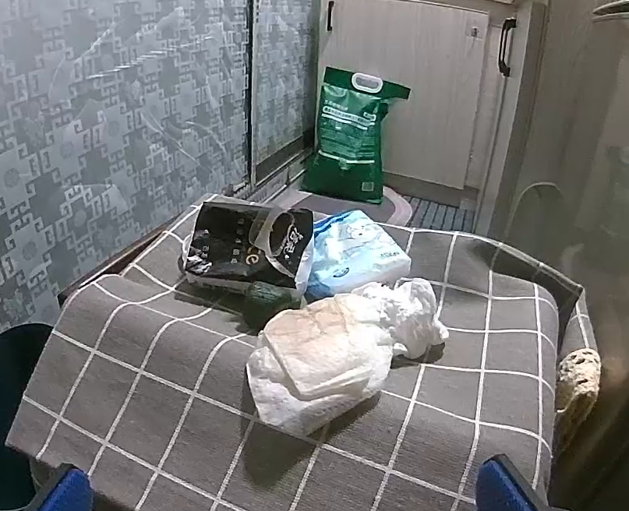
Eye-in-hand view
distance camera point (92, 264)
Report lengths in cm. 76.9
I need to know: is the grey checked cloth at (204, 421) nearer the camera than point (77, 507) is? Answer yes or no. no
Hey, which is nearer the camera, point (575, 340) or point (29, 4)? point (575, 340)
